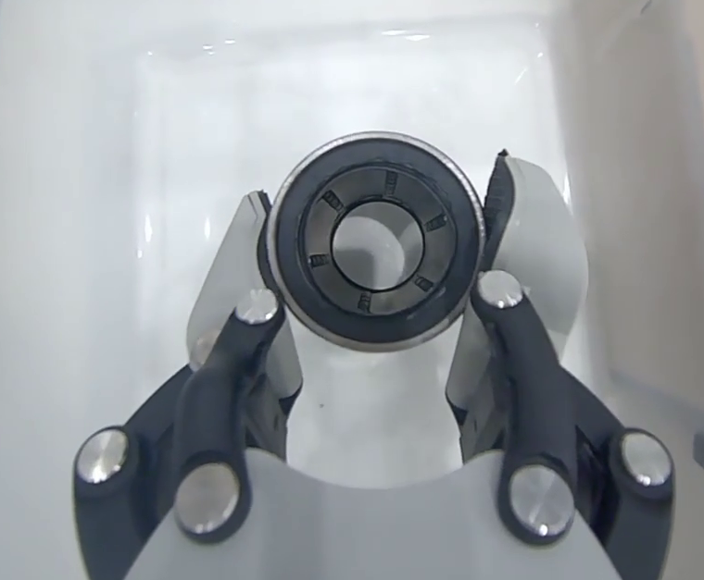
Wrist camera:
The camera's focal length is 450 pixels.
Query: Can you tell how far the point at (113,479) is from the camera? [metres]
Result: 0.075
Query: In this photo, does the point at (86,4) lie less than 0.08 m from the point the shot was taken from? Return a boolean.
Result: False
